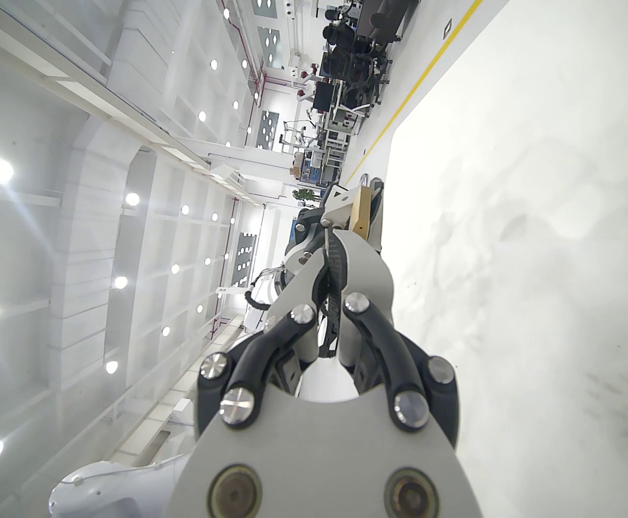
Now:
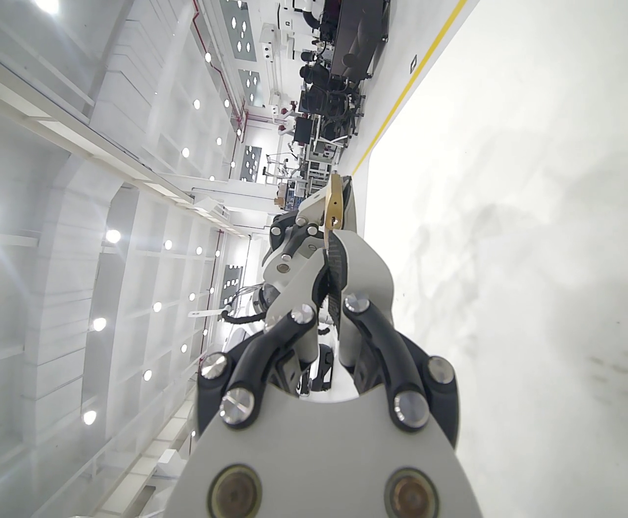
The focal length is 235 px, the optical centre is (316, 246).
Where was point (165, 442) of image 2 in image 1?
[181, 392]
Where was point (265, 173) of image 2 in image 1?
[281, 141]
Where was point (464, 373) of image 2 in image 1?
[467, 366]
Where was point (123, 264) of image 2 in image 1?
[143, 226]
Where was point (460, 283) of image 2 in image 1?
[474, 281]
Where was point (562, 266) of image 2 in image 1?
[579, 281]
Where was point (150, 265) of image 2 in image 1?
[168, 229]
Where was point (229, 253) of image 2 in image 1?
[243, 221]
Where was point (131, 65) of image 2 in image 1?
[148, 22]
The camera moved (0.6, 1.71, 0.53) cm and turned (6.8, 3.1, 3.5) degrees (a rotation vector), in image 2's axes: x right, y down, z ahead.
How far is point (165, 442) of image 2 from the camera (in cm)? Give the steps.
In image 1: (181, 392)
Lens distortion: too large to triangulate
Depth ~ 420.3 cm
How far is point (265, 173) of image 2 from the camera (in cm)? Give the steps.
In image 1: (281, 141)
Lens distortion: small
With the camera's turn undone = (281, 141) rotated by (-6.8, -3.1, -3.5) degrees = (264, 175)
Shift in y = 175 - 173 = 2 px, too small to triangulate
Depth ~ 644.5 cm
